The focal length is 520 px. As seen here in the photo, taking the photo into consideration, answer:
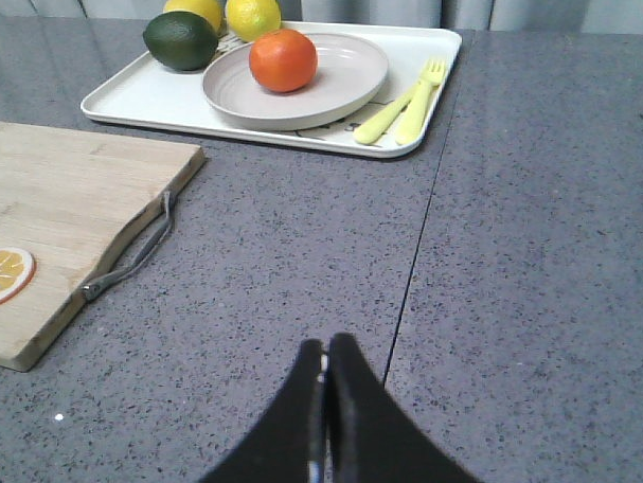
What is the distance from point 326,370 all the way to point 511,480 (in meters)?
0.211

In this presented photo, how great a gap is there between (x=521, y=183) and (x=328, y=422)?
378 mm

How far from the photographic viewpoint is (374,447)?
0.072 m

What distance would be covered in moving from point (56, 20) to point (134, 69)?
0.292 meters

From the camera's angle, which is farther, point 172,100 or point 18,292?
point 172,100

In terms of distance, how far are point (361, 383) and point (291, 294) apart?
0.271m

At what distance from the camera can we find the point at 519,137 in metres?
0.472

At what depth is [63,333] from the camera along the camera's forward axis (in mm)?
355

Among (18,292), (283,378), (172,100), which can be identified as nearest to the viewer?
(283,378)

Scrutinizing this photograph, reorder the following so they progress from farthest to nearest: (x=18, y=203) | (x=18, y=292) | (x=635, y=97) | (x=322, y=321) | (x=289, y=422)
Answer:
(x=635, y=97), (x=18, y=203), (x=18, y=292), (x=322, y=321), (x=289, y=422)

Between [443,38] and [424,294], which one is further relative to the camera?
[443,38]

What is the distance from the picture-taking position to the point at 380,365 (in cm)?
31.3

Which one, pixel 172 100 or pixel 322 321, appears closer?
pixel 322 321

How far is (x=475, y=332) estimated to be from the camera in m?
0.325

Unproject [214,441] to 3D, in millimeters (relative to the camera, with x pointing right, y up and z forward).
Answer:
(-59, -109, 290)

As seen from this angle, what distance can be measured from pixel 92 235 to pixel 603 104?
473 millimetres

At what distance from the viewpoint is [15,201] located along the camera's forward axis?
0.444 meters

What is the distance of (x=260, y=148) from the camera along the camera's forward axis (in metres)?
0.500

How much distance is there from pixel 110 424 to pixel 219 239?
0.155m

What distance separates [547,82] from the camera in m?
0.540

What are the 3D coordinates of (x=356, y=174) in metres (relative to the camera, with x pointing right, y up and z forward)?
(0.031, 0.059, 0.455)

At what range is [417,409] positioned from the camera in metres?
0.292

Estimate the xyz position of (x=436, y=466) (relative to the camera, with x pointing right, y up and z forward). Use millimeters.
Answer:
(15, -29, 67)
